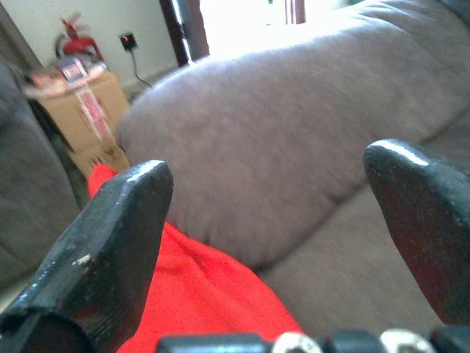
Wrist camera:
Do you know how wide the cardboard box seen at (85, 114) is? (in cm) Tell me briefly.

Approximately 22.4 centimeters.

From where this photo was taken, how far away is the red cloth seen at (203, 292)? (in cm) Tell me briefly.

Around 26.7 centimeters.

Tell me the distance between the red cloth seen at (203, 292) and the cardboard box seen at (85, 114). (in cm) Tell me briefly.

approx 85.8 centimeters

